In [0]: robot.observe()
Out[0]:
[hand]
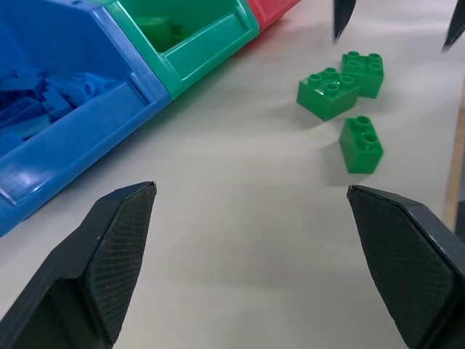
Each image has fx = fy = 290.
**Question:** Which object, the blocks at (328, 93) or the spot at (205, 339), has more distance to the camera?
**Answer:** blocks at (328, 93)

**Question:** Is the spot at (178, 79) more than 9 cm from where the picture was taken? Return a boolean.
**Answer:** True

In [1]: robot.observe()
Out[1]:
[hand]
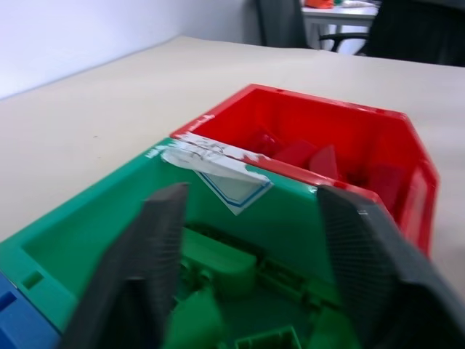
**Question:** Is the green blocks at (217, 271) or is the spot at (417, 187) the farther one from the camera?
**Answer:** spot at (417, 187)

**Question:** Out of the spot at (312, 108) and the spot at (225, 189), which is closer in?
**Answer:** spot at (225, 189)

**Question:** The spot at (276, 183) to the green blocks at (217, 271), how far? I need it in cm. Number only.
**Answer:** 6.1

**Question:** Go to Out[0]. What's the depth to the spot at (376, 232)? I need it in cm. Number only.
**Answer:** 8.3

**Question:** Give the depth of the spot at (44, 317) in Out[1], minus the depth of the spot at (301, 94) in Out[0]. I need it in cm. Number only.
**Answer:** -11.4

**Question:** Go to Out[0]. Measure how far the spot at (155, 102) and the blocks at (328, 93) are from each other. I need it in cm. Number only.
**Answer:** 11.9

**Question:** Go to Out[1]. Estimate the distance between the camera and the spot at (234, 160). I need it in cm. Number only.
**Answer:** 18.2

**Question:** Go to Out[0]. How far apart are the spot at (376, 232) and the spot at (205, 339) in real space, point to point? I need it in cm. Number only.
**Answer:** 7.9

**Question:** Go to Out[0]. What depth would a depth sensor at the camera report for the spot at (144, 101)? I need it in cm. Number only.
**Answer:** 17.9

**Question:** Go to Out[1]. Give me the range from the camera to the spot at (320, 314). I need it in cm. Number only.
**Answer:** 15.7

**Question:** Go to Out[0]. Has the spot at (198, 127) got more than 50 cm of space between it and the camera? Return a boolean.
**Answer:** False

